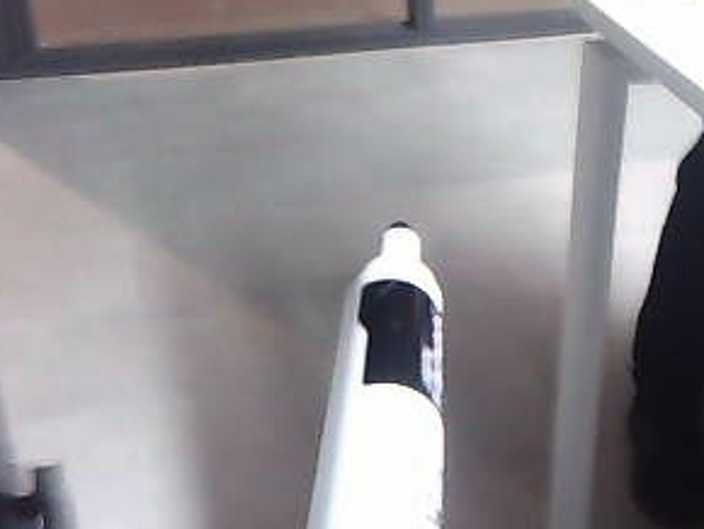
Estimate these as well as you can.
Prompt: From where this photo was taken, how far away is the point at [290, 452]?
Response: The depth is 1.46 metres.

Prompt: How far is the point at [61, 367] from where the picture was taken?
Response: I'd say 1.63 metres.

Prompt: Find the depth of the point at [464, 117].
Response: That's 2.37 metres.

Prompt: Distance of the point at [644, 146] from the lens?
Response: Around 2.16 metres.

